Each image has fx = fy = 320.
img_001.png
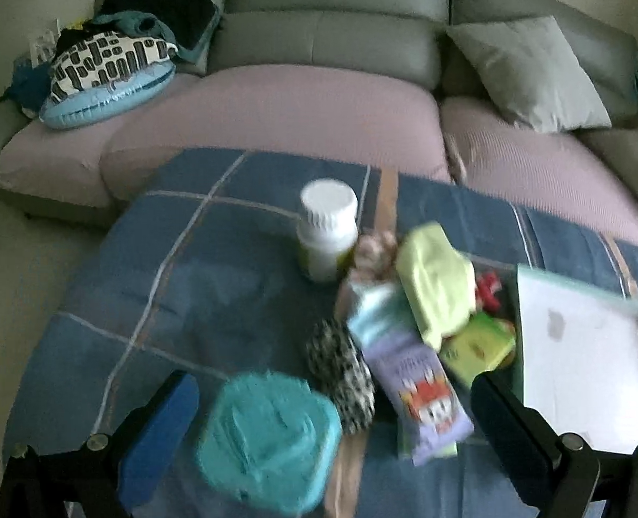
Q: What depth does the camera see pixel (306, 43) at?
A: 32.2 inches
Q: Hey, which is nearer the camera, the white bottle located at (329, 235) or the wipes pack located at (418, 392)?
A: the wipes pack
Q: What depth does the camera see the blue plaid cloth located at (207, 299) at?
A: 12.2 inches
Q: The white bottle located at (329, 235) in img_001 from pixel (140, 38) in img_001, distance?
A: 35.8 inches
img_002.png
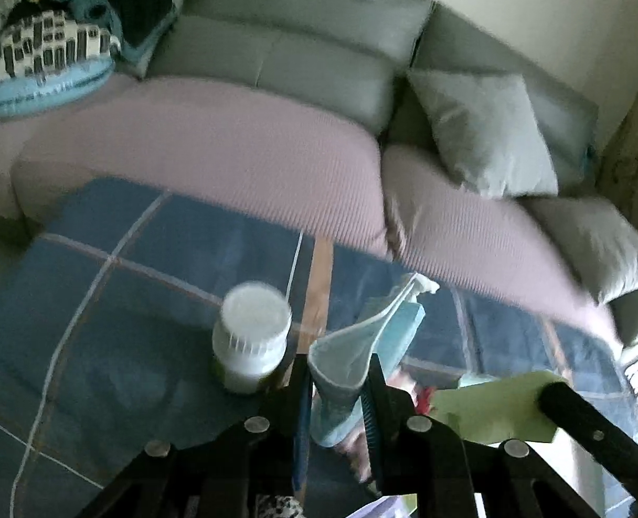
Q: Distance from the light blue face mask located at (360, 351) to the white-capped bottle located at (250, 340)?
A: 4.3 inches
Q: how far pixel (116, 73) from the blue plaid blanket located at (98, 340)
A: 35.7 inches
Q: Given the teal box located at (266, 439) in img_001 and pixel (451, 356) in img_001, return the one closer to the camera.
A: the teal box located at (266, 439) in img_001
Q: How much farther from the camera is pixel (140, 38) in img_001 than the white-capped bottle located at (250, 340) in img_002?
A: 18.5 inches
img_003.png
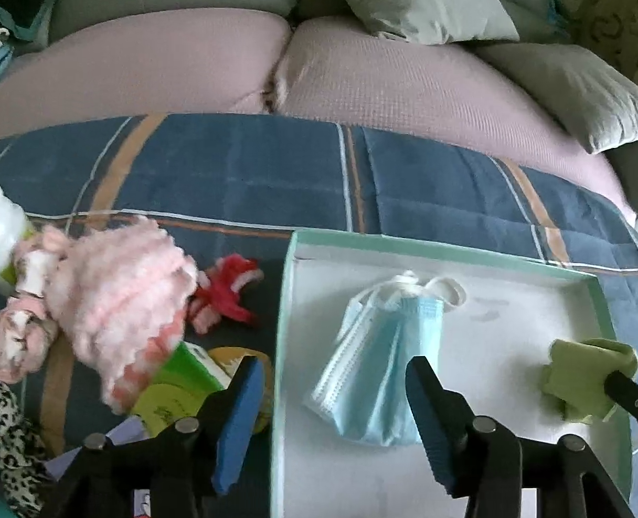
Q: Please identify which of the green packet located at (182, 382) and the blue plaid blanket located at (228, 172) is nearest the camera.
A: the green packet
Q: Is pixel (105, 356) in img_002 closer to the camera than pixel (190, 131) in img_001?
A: yes
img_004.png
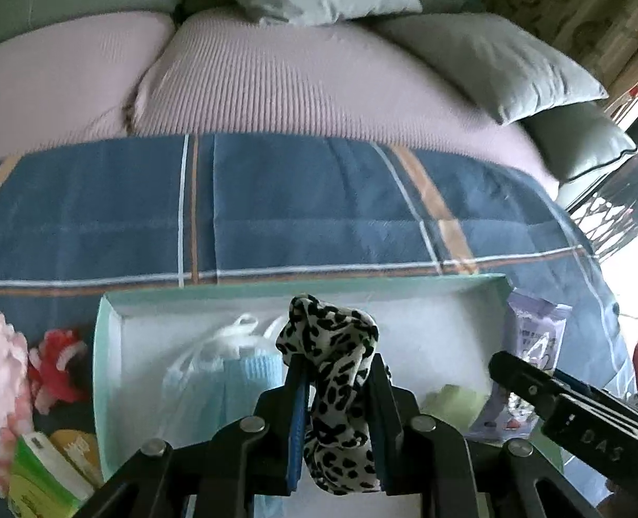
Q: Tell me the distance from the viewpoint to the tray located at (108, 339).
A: 5.6 inches
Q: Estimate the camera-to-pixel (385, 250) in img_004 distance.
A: 9.7 inches
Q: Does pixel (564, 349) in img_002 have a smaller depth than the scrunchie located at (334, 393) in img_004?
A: no
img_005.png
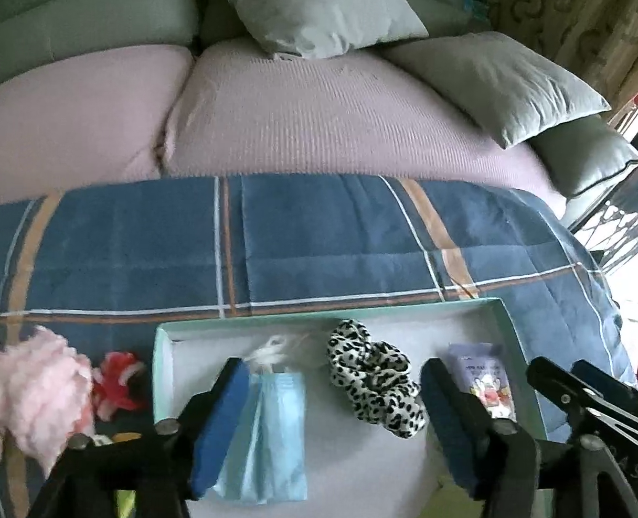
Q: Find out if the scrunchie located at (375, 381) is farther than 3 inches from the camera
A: yes
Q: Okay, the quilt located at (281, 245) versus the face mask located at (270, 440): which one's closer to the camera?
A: the face mask
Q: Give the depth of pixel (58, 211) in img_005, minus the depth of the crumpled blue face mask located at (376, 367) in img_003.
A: 3.5 inches
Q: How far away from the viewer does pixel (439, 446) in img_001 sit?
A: 7.7 inches
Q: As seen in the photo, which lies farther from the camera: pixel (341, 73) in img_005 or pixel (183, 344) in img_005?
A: pixel (341, 73) in img_005
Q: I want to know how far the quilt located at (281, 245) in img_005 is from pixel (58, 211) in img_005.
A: 9.7 inches
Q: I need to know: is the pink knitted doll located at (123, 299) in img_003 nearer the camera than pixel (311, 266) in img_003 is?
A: yes
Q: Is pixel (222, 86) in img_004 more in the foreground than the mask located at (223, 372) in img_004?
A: no
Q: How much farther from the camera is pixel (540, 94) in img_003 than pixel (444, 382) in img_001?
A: 9.8 inches
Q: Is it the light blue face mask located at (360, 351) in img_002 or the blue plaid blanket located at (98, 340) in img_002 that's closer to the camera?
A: the light blue face mask
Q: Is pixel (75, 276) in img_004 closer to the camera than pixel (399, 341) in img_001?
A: yes
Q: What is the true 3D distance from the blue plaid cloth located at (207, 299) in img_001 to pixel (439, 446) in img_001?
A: 9.9 inches
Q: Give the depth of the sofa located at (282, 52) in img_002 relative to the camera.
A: 30.0 inches
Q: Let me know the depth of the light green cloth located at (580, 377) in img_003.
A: 6.1 inches
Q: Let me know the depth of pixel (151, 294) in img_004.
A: 6.0 inches
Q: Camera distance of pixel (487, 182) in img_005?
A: 17.6 inches
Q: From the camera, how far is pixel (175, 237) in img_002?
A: 13.7 inches
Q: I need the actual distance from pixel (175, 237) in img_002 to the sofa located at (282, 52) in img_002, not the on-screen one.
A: 27.3 inches
